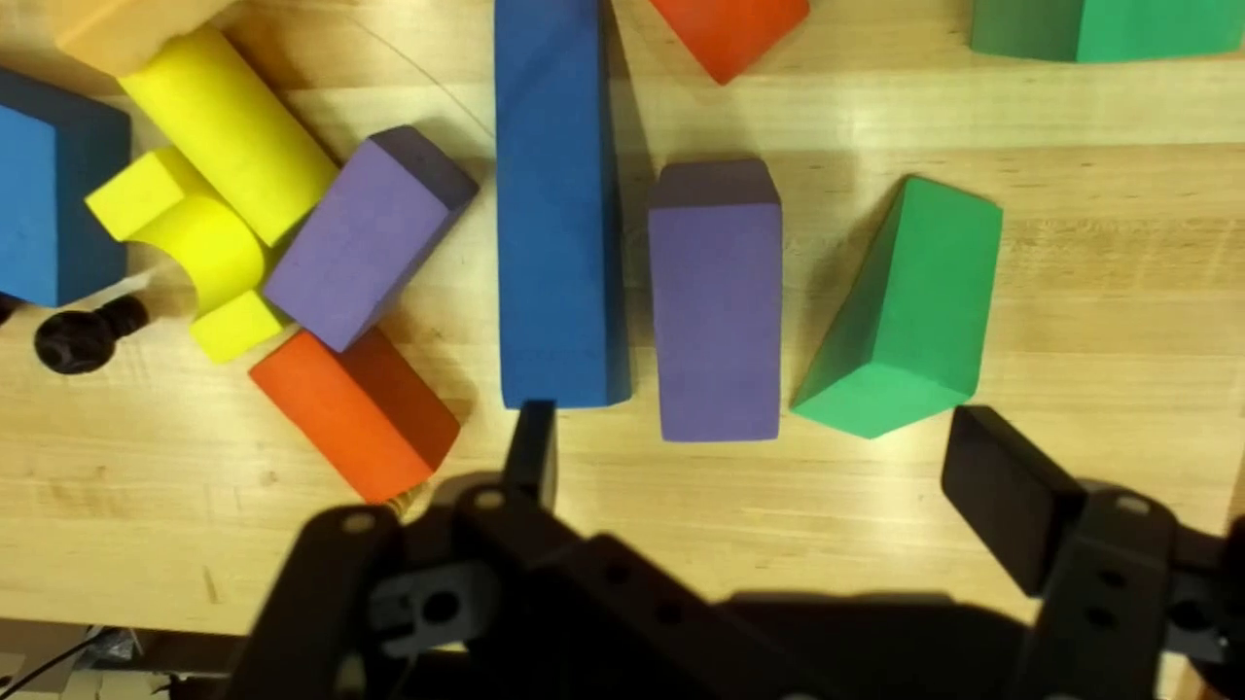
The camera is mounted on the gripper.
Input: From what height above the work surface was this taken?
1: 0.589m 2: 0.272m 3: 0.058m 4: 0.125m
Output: 2
